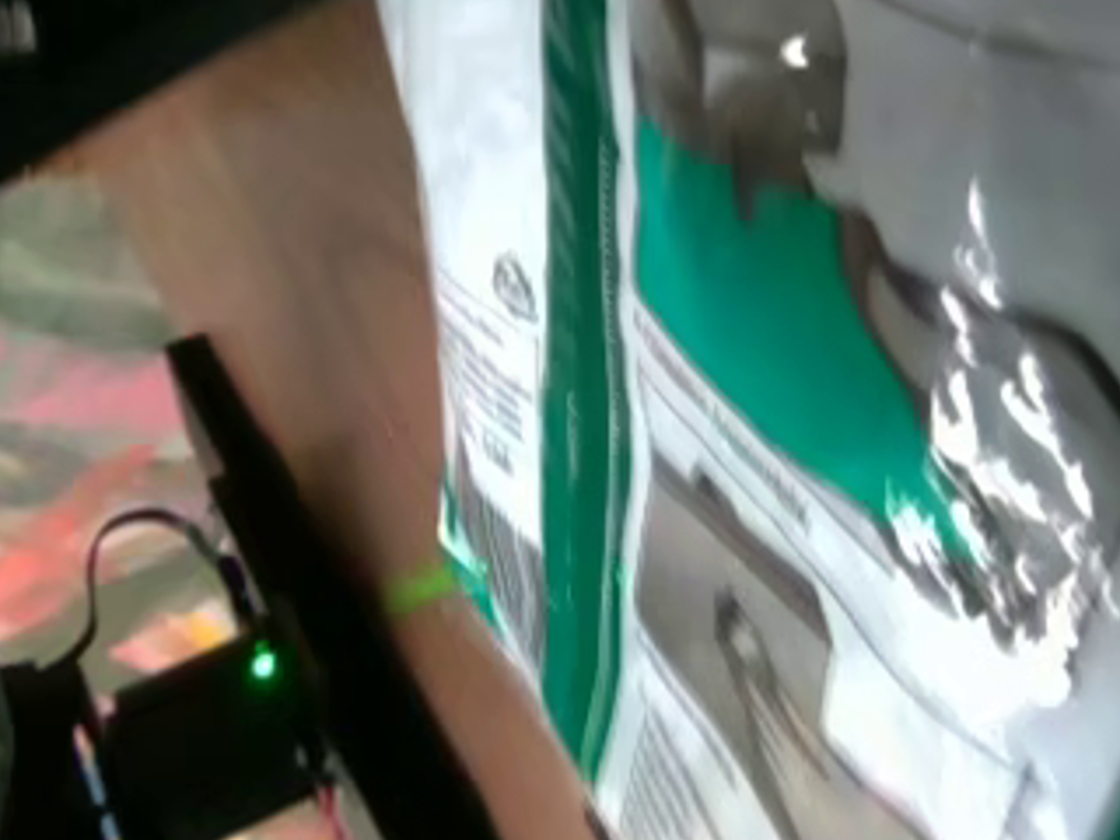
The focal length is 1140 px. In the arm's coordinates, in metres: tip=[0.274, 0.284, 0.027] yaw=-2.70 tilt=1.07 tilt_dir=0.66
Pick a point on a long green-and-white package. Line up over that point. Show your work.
Long green-and-white package: at (1016, 29)
Where the gripper would land: (855, 532)
Offset right in the picture ≈ 0.001 m
Offset up in the picture ≈ 0.051 m
Picture right, in the arm's axes = (cos(yaw), sin(yaw)) = (cos(-2.70), sin(-2.70)) = (-0.904, -0.427)
Picture up, in the arm's axes = (-sin(yaw), cos(yaw)) = (0.427, -0.904)
Move = offset right · picture right + offset up · picture up = 0.001 · (-0.904, -0.427) + 0.051 · (0.427, -0.904) = (0.021, -0.047) m
Target = tip + move = (0.274, 0.284) + (0.021, -0.047) = (0.295, 0.237) m
Distance to move = √(0.021² + (-0.047)²) = 0.051 m
Lined up already (within 0.02 m)? 0.051 ≥ 0.02, so no
